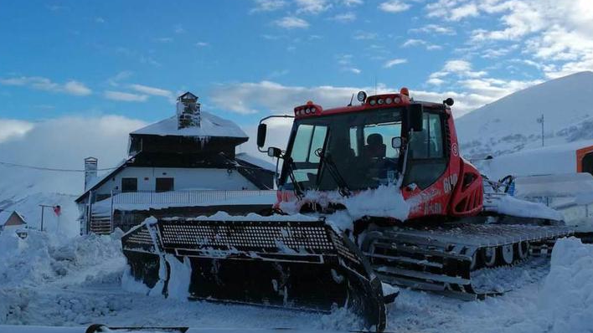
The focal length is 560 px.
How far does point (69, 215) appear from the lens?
138ft

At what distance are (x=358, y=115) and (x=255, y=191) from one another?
89.9 feet

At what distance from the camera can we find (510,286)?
21.7 ft

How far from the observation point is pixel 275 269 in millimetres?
5193

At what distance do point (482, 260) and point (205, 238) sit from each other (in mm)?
3850

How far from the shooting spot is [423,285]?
583 centimetres

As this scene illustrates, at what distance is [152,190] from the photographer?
34072 millimetres

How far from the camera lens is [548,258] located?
353 inches

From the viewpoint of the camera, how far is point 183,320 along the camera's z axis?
5.22 meters

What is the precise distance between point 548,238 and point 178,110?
1142 inches

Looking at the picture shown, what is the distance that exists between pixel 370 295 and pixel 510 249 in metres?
4.61

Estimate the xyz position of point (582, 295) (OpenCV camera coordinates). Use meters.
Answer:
(2.12, 0.96, 4.11)

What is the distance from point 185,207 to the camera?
30.6 meters

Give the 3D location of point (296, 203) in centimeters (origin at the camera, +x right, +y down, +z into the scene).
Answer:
(1, 49, 734)

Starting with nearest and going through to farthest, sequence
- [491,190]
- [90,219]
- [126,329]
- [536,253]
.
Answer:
[126,329] → [536,253] → [491,190] → [90,219]

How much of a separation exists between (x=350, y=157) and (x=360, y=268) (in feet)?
9.71

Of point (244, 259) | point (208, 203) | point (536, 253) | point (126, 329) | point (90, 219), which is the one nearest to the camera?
point (126, 329)

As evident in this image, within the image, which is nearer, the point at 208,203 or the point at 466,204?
the point at 466,204

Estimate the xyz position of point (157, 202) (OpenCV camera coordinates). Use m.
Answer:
(-7.67, 1.96, 31.33)

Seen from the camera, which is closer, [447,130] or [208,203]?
[447,130]

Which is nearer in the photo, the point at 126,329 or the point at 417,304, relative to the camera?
the point at 126,329

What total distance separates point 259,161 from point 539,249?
93.4ft

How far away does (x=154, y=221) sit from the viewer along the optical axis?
20.3ft
